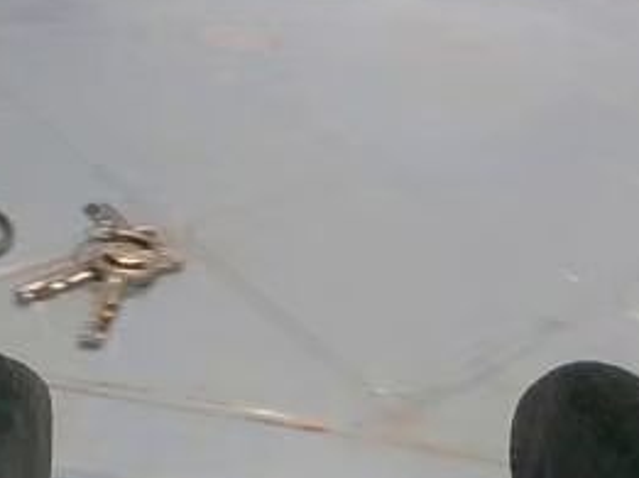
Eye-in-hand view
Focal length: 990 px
### Are the camera and the point at column 197, row 349 separated by more than 50 centimetres?
No.

### Give the depth of the point at column 236, row 67 relative to the camera. Report lengths in centimetres.
50.7

### camera distance: the point at column 424, row 202 less than the point at column 243, row 89?
Yes.

### I want to know how far the point at column 255, row 437 is from the camera. Report lengths in centimetres.
22.7

### Camera distance of the point at column 576, row 440, in centimetres?
9.2

